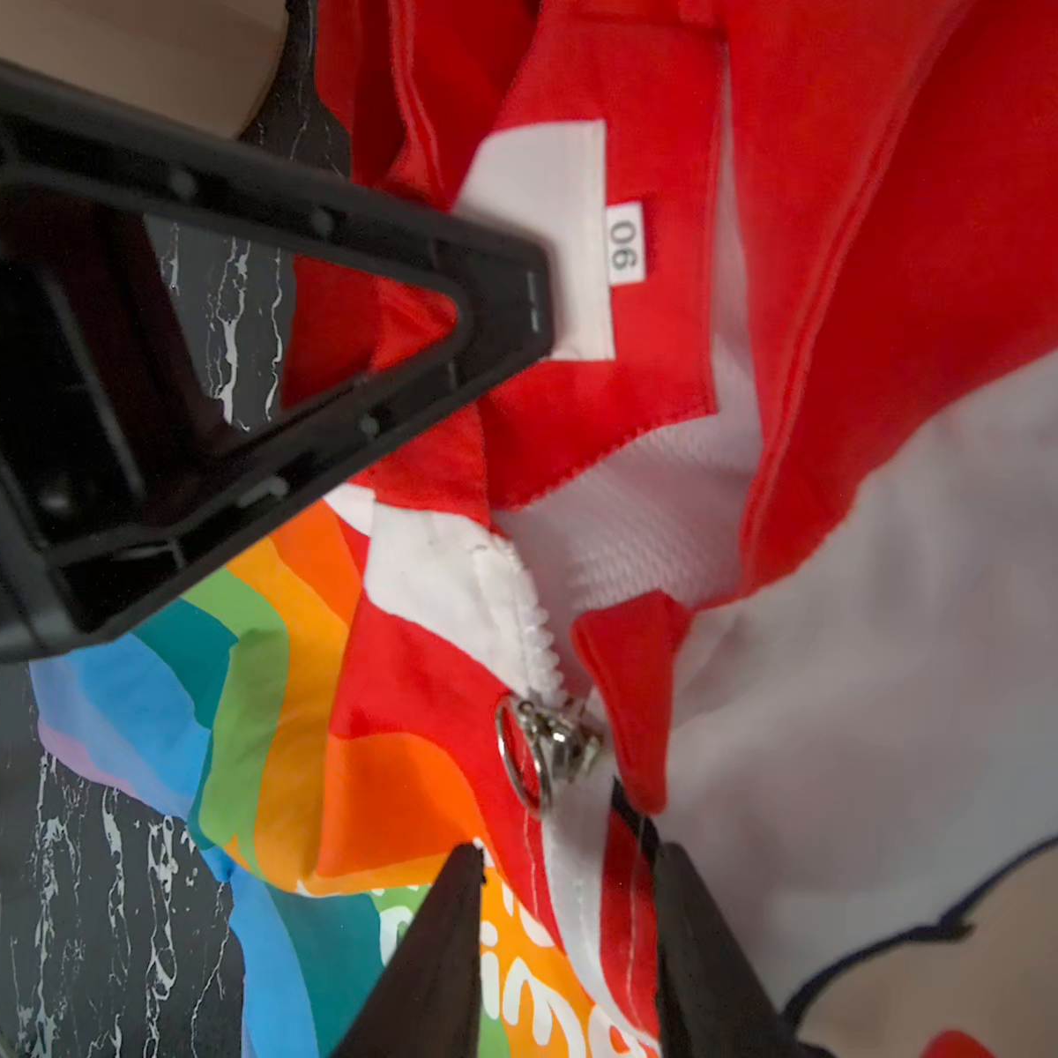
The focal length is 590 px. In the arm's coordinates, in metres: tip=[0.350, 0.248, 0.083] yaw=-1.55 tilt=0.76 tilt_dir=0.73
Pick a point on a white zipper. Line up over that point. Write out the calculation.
White zipper: at (574, 879)
Where the gripper would land: (586, 863)
Offset right in the image ≈ -0.002 m
Offset up in the image ≈ -0.003 m
Image right, in the arm's axes = (cos(yaw), sin(yaw)) = (cos(-1.55), sin(-1.55)) = (0.021, -1.000)
Image up, in the arm's axes = (-sin(yaw), cos(yaw)) = (1.000, 0.021)
Move = offset right × image right + offset up × image up = -0.002 × (0.021, -1.000) + (-0.003) × (1.000, 0.021) = (-0.003, 0.002) m
Goal = tip + move = (0.350, 0.248) + (-0.003, 0.002) = (0.347, 0.250) m
Length of the move = √((-0.003)² + 0.002²) = 0.004 m
Already lined up (within 0.02 m)? 0.004 < 0.02, so yes
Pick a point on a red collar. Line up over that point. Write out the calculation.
Red collar: at (625, 391)
Where the gripper would land: (586, 863)
Offset right in the image ≈ 0.011 m
Offset up in the image ≈ 0.073 m
Image right, in the arm's axes = (cos(yaw), sin(yaw)) = (cos(-1.55), sin(-1.55)) = (0.021, -1.000)
Image up, in the arm's axes = (-sin(yaw), cos(yaw)) = (1.000, 0.021)
Move = offset right × image right + offset up × image up = 0.011 × (0.021, -1.000) + 0.073 × (1.000, 0.021) = (0.073, -0.009) m
Goal = tip + move = (0.350, 0.248) + (0.073, -0.009) = (0.423, 0.239) m
Length of the move = √(0.073² + (-0.009)²) = 0.074 m
Already lined up (within 0.02 m)? 0.074 ≥ 0.02, so no
